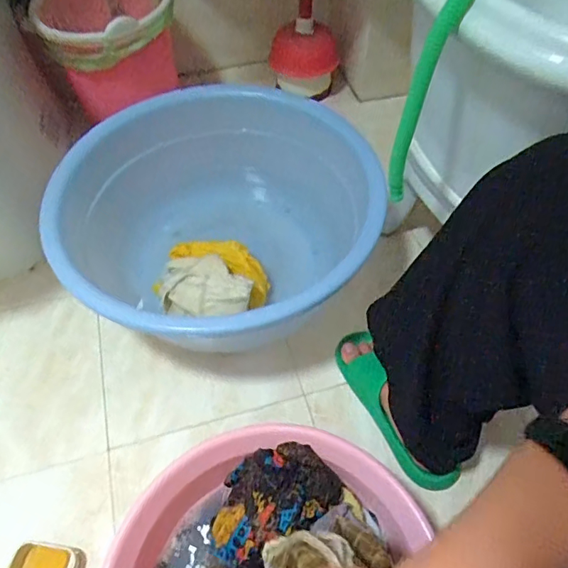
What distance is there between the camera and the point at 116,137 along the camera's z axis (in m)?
0.852

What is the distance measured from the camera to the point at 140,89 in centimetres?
94.3

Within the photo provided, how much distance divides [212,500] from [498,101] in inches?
22.16

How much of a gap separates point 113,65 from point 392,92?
24.09 inches

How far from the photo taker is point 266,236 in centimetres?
96.7

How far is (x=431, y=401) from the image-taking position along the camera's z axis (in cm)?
64.9

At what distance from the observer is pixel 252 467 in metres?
0.585

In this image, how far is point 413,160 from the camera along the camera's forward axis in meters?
0.728

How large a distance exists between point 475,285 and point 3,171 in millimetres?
874

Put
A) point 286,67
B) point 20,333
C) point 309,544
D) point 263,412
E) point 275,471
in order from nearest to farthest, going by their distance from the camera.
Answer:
1. point 309,544
2. point 275,471
3. point 263,412
4. point 20,333
5. point 286,67

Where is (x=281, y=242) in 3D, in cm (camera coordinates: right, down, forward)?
(-0.5, -8.2, 95.5)

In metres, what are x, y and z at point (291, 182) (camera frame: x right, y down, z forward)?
(0.014, -0.190, 0.908)

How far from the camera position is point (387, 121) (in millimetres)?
1204

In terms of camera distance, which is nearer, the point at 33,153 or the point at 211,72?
the point at 33,153

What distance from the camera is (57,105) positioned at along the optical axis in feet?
3.336

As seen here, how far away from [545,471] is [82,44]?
916 millimetres

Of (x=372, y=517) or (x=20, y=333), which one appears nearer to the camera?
(x=372, y=517)

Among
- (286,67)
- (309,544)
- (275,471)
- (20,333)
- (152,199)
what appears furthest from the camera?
(286,67)

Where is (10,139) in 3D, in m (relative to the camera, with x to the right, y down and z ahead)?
(-0.535, -0.283, 0.947)

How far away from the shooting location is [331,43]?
1.030m

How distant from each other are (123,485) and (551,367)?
586mm

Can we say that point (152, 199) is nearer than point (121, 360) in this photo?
No

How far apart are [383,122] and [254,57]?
0.357 m
